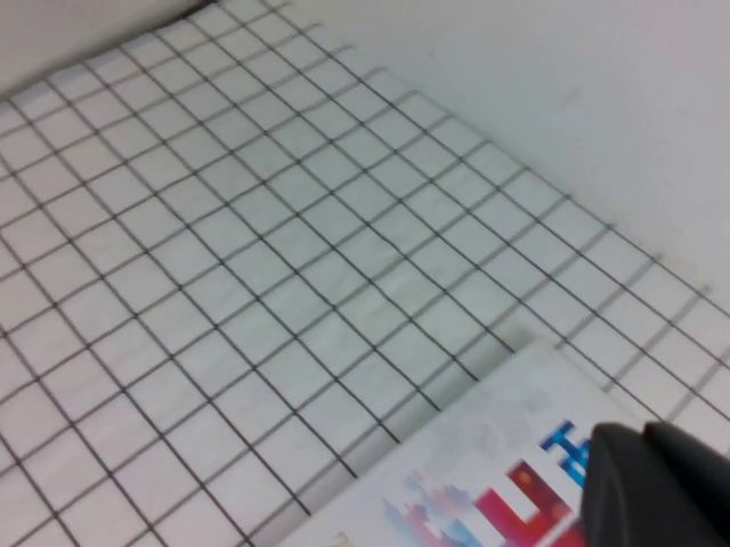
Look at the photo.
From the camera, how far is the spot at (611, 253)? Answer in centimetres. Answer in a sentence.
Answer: The depth of the spot at (611, 253) is 61.3 centimetres.
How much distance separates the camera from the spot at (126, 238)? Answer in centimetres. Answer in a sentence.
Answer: From where the picture was taken, the spot at (126, 238) is about 58.4 centimetres away.
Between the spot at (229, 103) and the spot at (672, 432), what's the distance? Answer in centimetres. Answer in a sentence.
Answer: Measured in 3D, the distance from the spot at (229, 103) to the spot at (672, 432) is 63.8 centimetres.
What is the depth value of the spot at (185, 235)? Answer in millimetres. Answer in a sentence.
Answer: The camera is separated from the spot at (185, 235) by 590 millimetres.
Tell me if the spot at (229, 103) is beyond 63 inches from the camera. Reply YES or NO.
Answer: NO
